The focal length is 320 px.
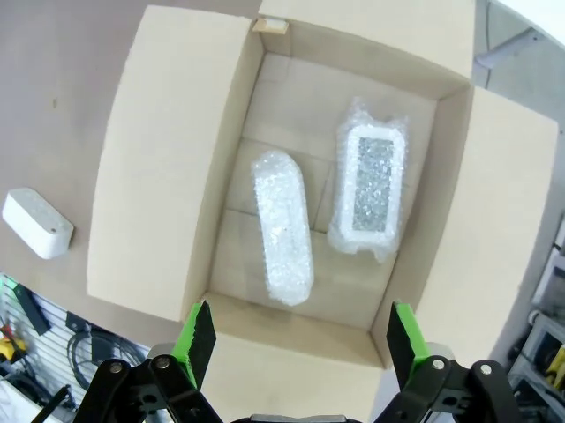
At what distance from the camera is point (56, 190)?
1.452 feet

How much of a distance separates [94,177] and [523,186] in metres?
0.58

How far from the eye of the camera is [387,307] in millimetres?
404

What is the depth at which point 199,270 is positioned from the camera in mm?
376

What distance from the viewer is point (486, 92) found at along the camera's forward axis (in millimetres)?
282

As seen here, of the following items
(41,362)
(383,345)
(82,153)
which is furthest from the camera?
(41,362)

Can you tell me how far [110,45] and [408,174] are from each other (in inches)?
19.28

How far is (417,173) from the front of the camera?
406 millimetres

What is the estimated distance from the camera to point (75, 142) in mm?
428

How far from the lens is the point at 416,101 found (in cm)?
39.1

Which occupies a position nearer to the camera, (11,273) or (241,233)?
(241,233)

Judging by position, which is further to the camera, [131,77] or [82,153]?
[82,153]

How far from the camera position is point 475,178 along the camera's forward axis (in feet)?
0.98

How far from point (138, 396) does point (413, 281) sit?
0.34 m

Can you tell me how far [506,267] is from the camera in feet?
0.98

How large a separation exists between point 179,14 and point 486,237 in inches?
16.16

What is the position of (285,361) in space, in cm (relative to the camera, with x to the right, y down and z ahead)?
(0.3, 16.5, 34.8)

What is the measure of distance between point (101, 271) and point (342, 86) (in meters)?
0.38

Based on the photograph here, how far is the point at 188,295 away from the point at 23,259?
40.8cm

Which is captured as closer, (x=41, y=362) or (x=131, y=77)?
(x=131, y=77)

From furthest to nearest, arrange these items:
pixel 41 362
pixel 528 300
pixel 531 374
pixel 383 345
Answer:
1. pixel 528 300
2. pixel 531 374
3. pixel 41 362
4. pixel 383 345

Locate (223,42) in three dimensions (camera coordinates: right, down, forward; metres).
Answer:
(-0.060, -0.182, 0.289)

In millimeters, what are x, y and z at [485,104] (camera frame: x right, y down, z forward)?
(220, -126, 284)
